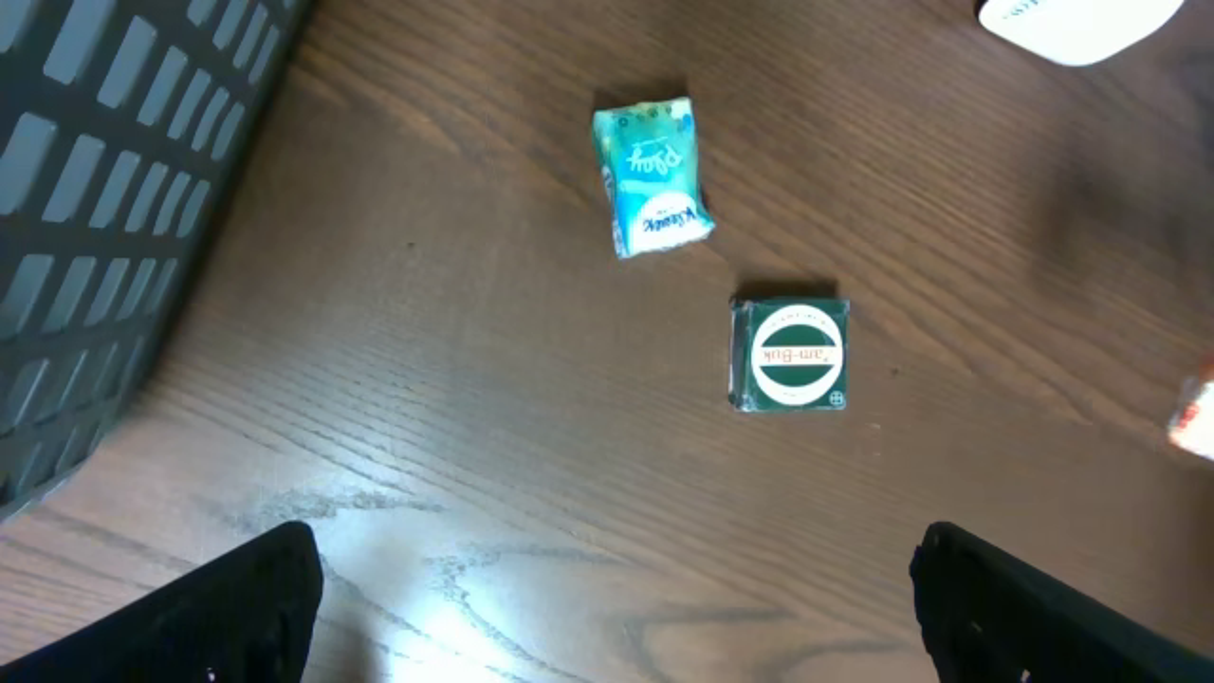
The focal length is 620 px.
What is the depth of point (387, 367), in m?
0.331
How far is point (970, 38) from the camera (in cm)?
37.9
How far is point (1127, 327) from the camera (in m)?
0.413
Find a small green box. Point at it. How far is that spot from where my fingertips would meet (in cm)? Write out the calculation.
Where the fingertips would meet: pixel (604, 560), depth: about 9.5 cm
Small green box: pixel (790, 331), depth: about 34.2 cm
Ahead = object depth - fingertip depth = 34.2 - 9.5 = 24.7 cm
Right of the fingertips: about 10.0 cm
Down from the fingertips: about -4.0 cm
Total distance = sqrt(ahead^2 + right^2 + down^2) = sqrt(24.7^2 + 10.0^2 + (-4.0)^2) = 26.9 cm
